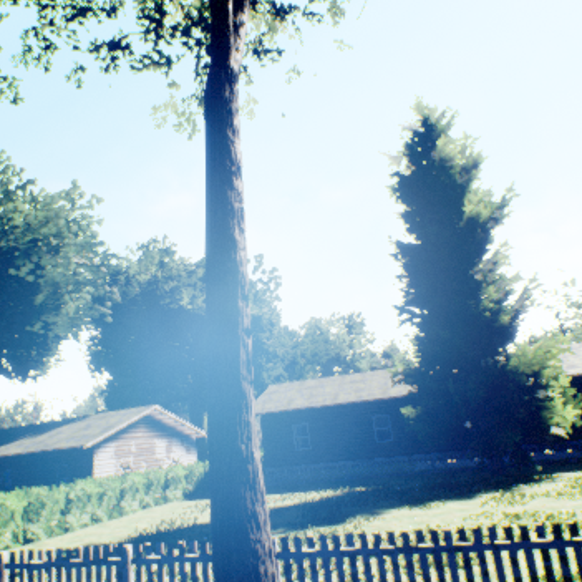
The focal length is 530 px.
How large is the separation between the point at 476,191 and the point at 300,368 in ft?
101

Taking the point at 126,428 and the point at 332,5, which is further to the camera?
the point at 126,428

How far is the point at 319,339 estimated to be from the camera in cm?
5530

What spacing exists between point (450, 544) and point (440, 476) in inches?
907

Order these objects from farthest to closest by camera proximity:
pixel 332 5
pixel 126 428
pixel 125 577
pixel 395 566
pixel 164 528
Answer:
1. pixel 126 428
2. pixel 164 528
3. pixel 332 5
4. pixel 125 577
5. pixel 395 566

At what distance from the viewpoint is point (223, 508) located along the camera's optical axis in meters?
6.21

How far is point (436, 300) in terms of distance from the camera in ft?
88.5

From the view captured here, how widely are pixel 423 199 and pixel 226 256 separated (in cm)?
2540

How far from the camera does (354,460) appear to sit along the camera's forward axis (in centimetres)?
3198

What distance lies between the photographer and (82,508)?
21.3 metres

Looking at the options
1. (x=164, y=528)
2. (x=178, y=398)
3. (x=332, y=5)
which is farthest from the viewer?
(x=178, y=398)

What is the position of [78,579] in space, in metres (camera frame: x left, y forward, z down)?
(3.56, 8.49, 4.83)

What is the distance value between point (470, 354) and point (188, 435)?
811 inches

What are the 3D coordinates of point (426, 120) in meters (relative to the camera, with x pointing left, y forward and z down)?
(-7.52, 30.77, -9.54)

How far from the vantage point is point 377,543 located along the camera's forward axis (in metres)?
7.53

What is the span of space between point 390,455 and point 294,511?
1232 cm

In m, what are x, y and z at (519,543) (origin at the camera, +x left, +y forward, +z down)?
(-2.97, 7.08, 3.32)

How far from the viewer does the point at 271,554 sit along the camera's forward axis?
6.20 meters

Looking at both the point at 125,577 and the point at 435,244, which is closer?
the point at 125,577

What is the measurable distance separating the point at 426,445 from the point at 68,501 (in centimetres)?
1841

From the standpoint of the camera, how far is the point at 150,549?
27.3 feet

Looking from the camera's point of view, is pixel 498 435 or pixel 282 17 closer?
pixel 282 17

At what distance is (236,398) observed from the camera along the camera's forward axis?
658 centimetres
